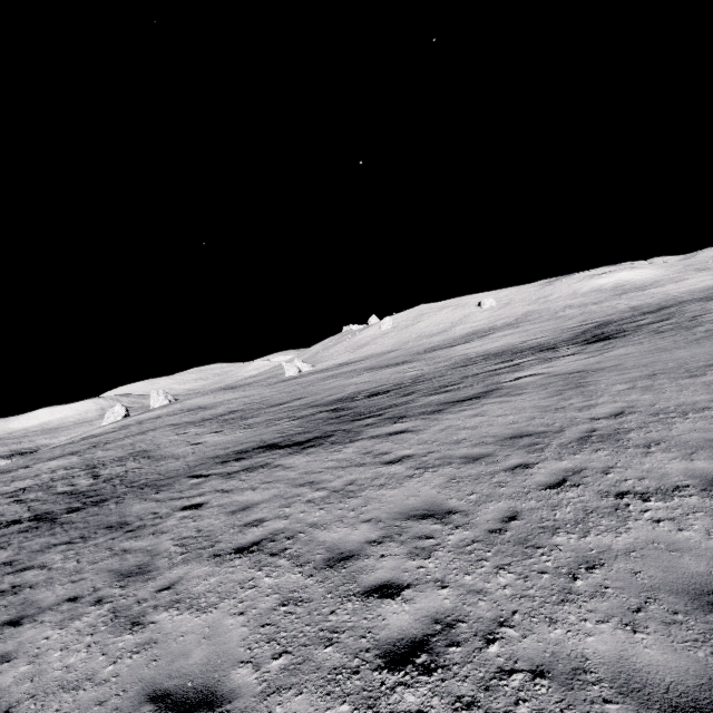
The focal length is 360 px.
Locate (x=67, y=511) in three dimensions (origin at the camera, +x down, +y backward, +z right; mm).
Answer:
(5524, -12672, -10276)

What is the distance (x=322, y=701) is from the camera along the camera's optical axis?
3385mm

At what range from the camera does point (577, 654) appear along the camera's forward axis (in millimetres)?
3229

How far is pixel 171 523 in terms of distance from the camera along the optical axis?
29.8 feet

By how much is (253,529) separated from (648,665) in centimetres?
656

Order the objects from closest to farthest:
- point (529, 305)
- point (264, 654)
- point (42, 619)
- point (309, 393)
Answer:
1. point (264, 654)
2. point (42, 619)
3. point (309, 393)
4. point (529, 305)

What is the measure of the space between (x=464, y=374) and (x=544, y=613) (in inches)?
747

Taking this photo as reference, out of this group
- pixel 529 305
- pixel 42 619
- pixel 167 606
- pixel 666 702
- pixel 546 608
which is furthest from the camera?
pixel 529 305

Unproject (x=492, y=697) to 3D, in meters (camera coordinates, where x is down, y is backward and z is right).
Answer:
(2.91, -3.04, 1.16)

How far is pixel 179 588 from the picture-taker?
5.94 m

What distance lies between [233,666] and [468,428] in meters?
8.45

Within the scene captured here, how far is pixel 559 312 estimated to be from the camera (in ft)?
173

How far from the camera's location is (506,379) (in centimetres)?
1716

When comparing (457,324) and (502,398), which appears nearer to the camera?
(502,398)

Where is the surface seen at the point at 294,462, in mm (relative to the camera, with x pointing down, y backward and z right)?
(3544, -11875, -2060)

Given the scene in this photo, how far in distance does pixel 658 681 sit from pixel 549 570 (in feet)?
4.79

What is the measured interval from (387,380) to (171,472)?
18.3 meters

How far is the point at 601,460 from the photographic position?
6.75m

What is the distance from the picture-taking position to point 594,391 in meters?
11.4

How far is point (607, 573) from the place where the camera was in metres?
4.06

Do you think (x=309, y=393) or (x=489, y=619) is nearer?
(x=489, y=619)

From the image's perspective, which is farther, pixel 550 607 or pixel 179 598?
pixel 179 598

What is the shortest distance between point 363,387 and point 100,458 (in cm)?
1928
